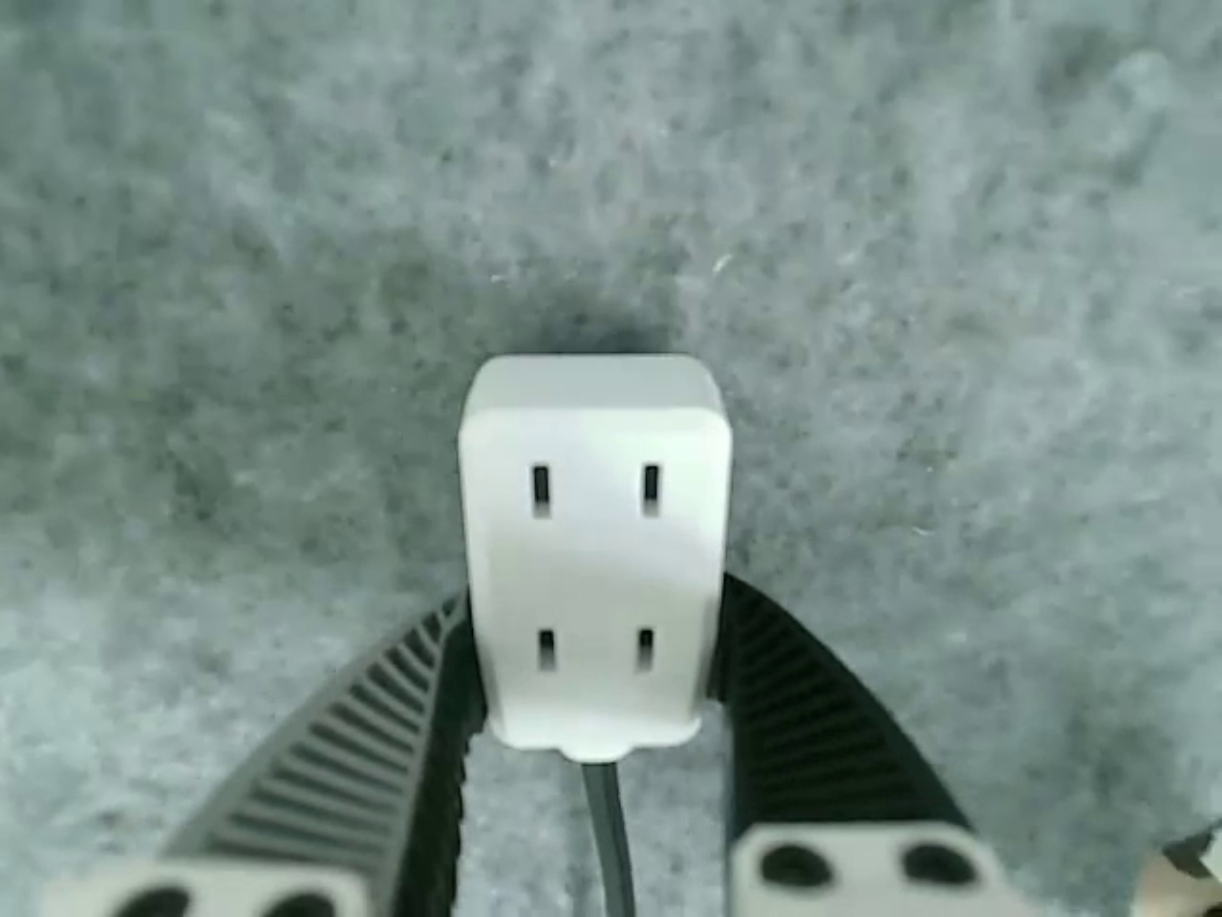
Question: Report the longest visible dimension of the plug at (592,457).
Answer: approximately 5.5 centimetres

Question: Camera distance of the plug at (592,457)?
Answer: approximately 9.6 centimetres

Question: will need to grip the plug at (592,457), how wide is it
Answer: approximately 3.0 centimetres

